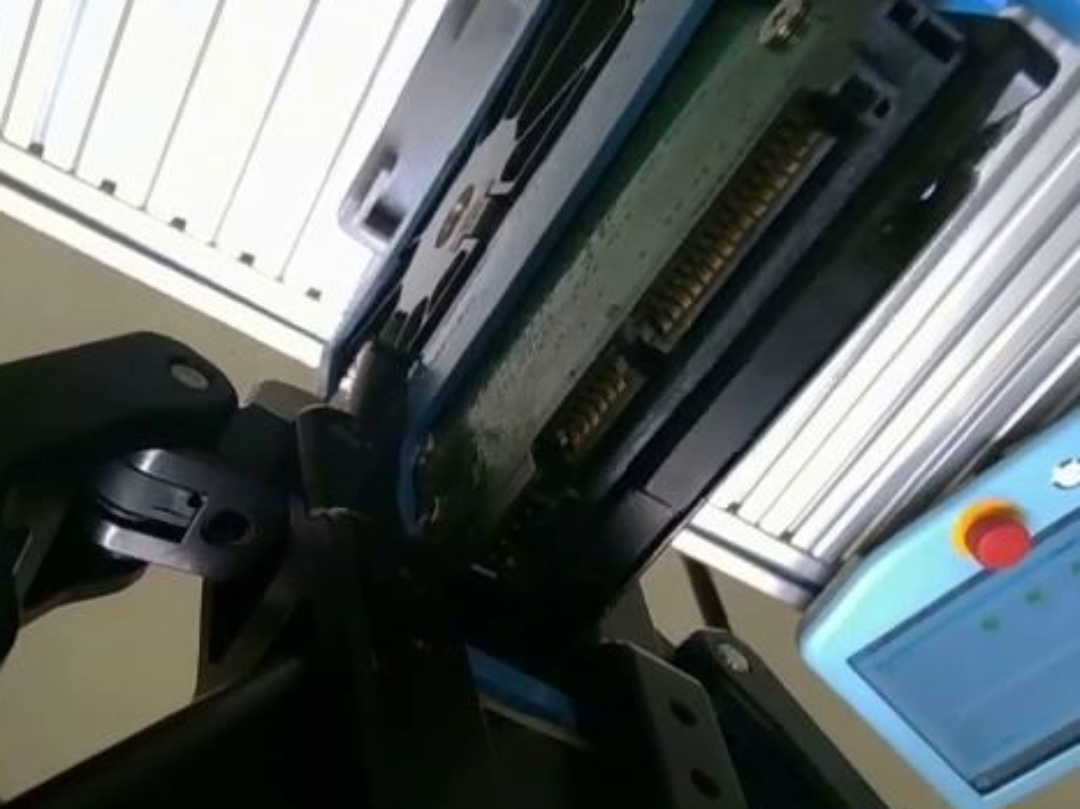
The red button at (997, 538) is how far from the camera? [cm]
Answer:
48.0 cm, roughly.
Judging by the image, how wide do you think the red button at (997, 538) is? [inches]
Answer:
That'd be about 1.2 in.
